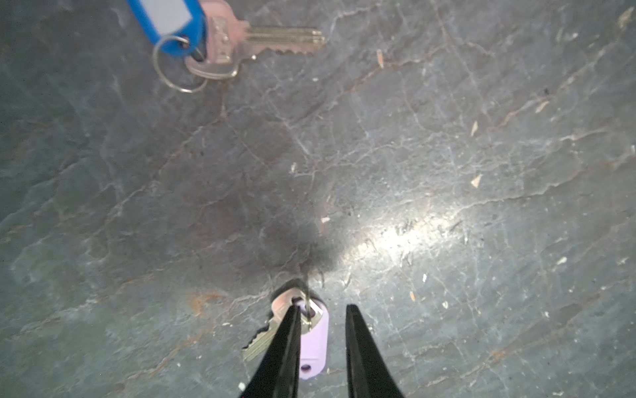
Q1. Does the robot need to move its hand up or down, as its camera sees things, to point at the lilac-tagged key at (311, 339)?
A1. Down

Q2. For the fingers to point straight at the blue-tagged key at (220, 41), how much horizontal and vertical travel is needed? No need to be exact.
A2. Left: 38 mm, up: 98 mm

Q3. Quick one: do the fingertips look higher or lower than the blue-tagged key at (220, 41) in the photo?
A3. Lower

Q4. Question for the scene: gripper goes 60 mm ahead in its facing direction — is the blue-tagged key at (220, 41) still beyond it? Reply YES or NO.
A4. NO

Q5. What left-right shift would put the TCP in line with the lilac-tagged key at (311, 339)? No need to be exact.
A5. Left: 5 mm

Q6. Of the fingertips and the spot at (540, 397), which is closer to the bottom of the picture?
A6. The spot at (540, 397)

